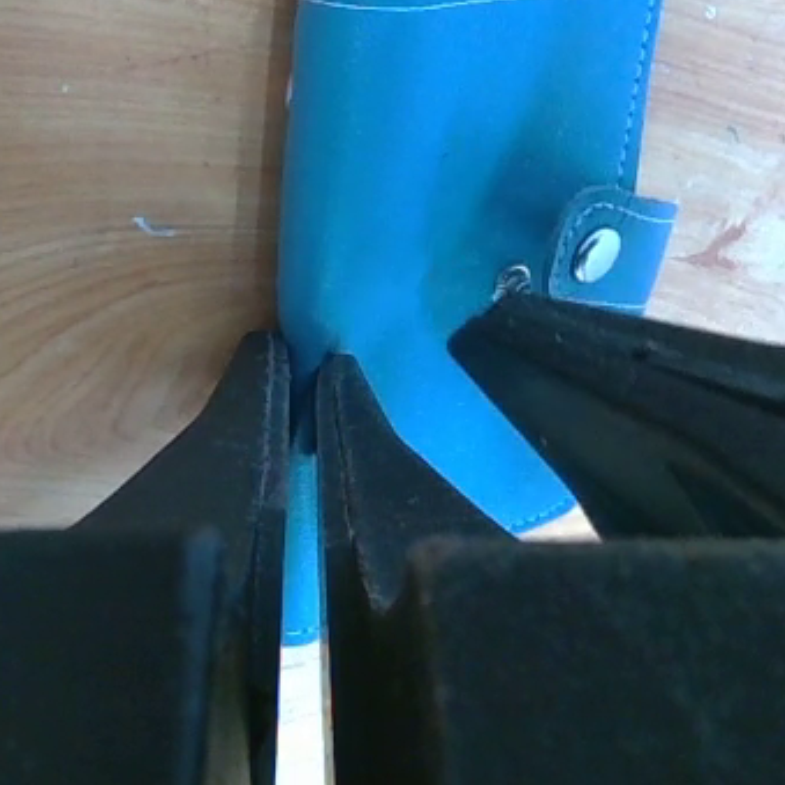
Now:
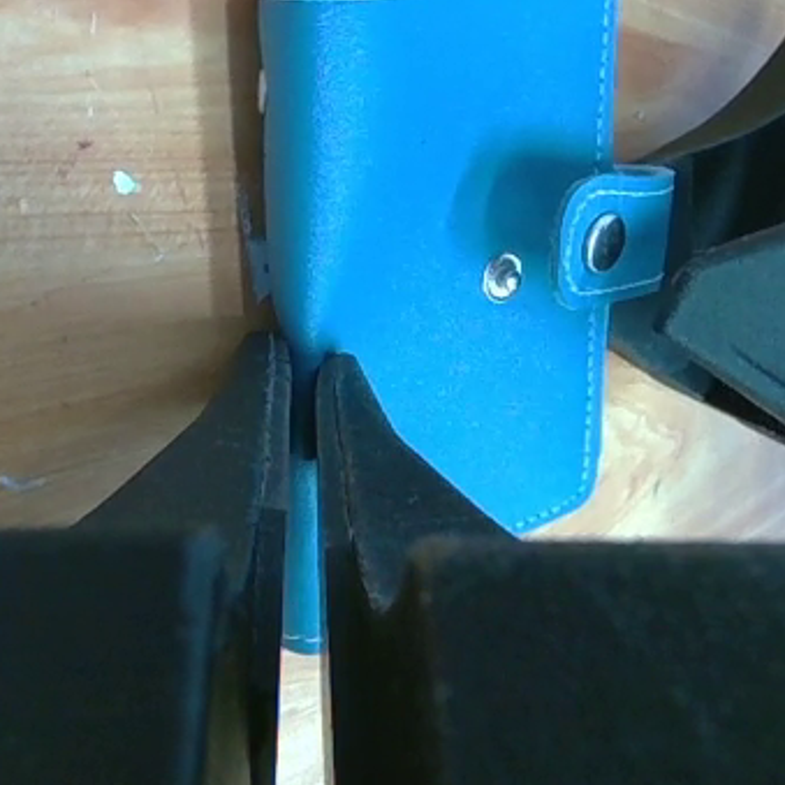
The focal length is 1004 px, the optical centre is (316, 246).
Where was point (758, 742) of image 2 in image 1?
on the gripper
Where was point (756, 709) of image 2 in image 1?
on the gripper
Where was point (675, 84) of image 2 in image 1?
out of view
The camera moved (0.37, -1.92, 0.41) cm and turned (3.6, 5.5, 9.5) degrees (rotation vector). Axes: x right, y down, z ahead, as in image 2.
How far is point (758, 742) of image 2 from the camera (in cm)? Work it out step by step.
Match in image 1: it moves with the camera, so can't triangulate
Depth by eye ≈ 3.1 cm
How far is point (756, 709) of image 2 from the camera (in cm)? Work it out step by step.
Match in image 1: it moves with the camera, so can't triangulate
Depth by eye ≈ 3.1 cm
